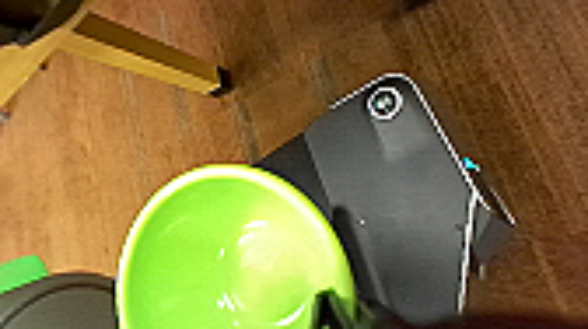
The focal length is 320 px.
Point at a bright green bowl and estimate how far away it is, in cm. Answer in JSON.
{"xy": [232, 257], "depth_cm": 17.8}
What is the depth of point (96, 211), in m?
1.609
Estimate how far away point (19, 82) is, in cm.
52.7
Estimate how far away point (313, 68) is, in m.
0.946
